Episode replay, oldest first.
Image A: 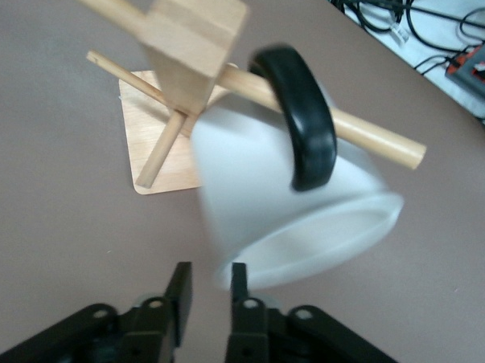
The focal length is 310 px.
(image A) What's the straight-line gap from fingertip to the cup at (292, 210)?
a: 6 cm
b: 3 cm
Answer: a
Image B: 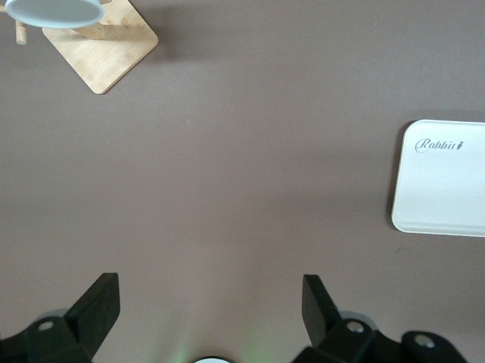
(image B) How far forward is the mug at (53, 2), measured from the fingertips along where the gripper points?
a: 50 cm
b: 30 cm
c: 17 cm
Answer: c
